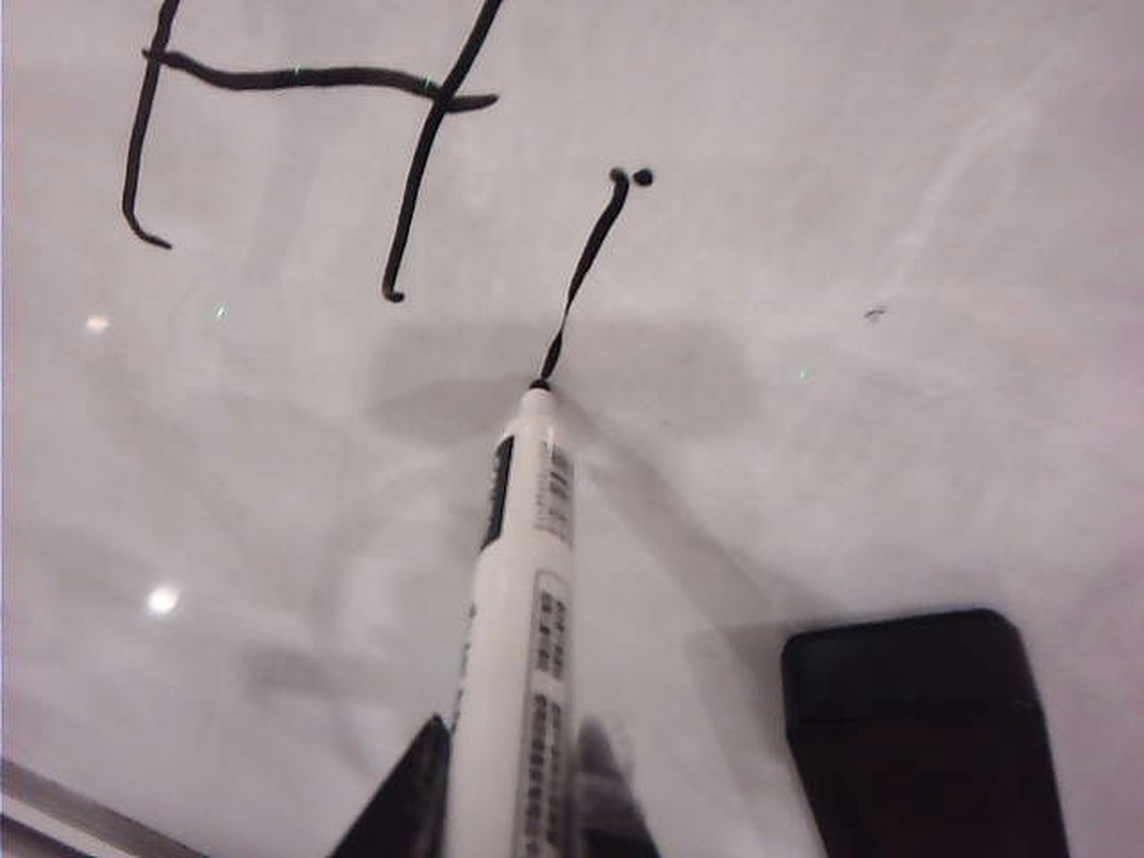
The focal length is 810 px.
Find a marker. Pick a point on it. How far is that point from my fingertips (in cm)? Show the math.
Where the fingertips would meet: pixel (506, 742), depth ≈ 9.6 cm
Marker: pixel (513, 696), depth ≈ 9.6 cm
Ahead = object depth − fingertip depth = 9.6 − 9.6 = 0.0 cm
Right of the fingertips ≈ 0.1 cm
Down from the fingertips ≈ -0.5 cm
Distance = √(ahead² + right² + down²) = √(0.0² + 0.1² + (-0.5)²) = 0.5 cm
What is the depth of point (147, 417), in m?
0.20
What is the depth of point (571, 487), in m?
0.14
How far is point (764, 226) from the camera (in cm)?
14.6
